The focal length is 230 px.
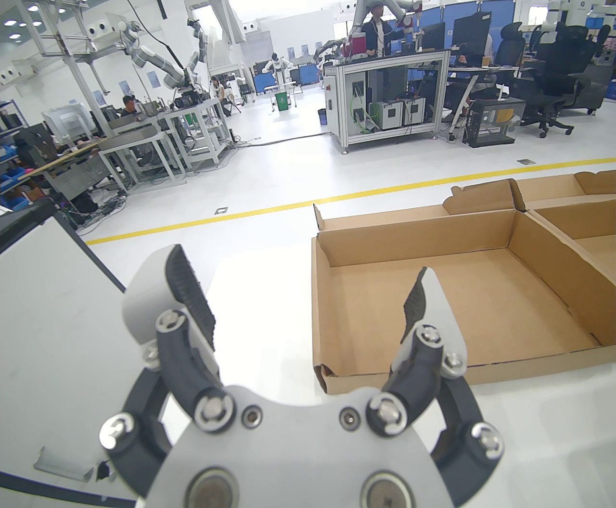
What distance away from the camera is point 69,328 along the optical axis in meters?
0.387

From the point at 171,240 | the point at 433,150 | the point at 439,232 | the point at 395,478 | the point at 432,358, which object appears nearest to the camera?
the point at 395,478

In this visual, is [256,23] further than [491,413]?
Yes

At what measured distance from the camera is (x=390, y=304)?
1.042 ft

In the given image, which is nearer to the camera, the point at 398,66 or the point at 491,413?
the point at 491,413

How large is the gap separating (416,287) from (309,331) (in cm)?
23.2

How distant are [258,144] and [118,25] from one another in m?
2.191

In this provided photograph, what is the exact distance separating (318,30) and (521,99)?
4.088 m

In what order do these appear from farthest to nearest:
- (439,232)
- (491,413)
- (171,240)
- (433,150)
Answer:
(433,150)
(171,240)
(439,232)
(491,413)

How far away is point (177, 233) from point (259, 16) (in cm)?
571.1

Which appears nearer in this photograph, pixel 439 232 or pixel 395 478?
pixel 395 478

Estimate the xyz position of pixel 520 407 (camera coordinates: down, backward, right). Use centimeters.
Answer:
(14.5, -20.1, 21.3)

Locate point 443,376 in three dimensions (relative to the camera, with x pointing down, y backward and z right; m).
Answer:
(0.042, -0.078, 0.050)

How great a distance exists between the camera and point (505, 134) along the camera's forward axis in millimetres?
2486

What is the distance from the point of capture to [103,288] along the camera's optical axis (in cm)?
47.1

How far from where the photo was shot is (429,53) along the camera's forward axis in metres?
2.357

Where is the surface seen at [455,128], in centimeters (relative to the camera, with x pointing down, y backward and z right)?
(-159.4, -272.8, 191.2)

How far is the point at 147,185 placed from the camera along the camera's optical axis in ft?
10.849

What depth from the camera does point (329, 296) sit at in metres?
0.317

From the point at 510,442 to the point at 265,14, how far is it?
7.080m

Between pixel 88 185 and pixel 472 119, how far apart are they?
4.935m

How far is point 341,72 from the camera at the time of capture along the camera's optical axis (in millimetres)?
2424

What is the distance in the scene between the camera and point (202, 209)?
243.6cm
